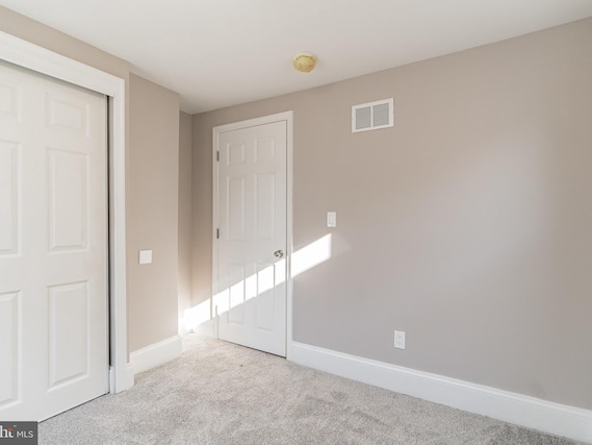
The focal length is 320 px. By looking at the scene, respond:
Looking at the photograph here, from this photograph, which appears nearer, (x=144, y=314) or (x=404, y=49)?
(x=404, y=49)

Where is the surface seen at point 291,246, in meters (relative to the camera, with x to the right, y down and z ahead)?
(-0.04, 0.21, 2.84)

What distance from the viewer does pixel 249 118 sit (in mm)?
3119

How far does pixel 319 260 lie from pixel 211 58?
68.6 inches

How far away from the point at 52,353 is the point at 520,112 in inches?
127

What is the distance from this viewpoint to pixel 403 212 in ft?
7.67

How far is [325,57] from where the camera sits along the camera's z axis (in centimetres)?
225

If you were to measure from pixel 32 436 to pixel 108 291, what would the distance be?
0.86 metres

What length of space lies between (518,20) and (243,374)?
301 centimetres

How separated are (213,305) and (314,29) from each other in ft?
8.73

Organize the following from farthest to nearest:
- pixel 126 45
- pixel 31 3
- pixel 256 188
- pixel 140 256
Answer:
pixel 256 188 → pixel 140 256 → pixel 126 45 → pixel 31 3

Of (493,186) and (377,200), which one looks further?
(377,200)

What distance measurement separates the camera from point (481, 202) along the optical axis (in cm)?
207

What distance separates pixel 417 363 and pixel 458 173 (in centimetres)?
136

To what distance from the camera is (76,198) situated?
82.3 inches

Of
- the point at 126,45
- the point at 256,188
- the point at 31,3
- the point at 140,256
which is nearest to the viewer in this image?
the point at 31,3

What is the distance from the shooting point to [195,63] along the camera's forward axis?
2.37m

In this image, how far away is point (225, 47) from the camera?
7.04ft

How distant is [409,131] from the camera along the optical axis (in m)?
2.32

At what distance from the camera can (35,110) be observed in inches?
74.9

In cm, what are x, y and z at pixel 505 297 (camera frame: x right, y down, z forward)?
(131, 47, 199)

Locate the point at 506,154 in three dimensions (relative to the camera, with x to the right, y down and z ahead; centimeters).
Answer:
(132, -42, 199)

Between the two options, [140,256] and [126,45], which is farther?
[140,256]
